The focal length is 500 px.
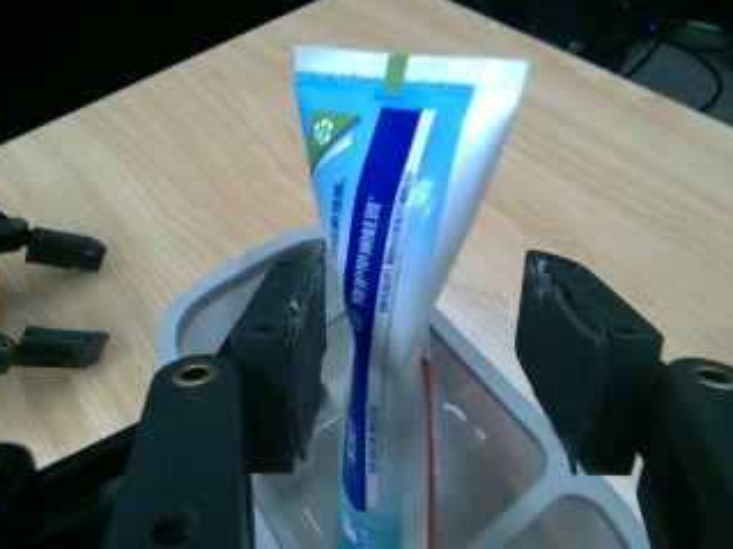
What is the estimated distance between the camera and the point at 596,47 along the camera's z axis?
4.640 feet

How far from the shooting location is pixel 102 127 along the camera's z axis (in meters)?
0.41

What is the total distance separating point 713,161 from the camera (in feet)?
1.10

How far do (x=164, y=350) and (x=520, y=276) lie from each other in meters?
0.21

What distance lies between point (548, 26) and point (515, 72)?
171.1 cm

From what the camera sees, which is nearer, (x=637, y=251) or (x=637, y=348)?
(x=637, y=348)

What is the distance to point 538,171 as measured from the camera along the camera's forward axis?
1.124 feet

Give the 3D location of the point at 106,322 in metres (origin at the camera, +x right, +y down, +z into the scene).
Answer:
(-0.153, 0.029, 0.299)

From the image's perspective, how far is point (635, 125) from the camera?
36.2cm

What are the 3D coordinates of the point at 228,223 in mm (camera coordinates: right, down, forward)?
(-92, -34, 338)

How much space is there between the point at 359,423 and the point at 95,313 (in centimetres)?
24.1

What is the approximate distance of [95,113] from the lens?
423 mm

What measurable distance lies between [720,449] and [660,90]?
5.370ft

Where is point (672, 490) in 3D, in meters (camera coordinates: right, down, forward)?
(0.041, 0.029, 0.065)

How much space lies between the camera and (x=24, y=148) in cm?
40.4

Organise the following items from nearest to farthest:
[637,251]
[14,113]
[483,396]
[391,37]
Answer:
[483,396], [637,251], [391,37], [14,113]

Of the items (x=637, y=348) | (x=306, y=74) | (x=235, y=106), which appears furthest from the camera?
(x=235, y=106)

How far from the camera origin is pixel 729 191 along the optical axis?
31.7cm

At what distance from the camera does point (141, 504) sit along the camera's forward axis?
49mm

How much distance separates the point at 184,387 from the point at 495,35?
467 millimetres

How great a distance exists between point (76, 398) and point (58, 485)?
24.1 cm

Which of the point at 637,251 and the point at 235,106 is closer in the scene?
the point at 637,251

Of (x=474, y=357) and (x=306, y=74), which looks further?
(x=474, y=357)
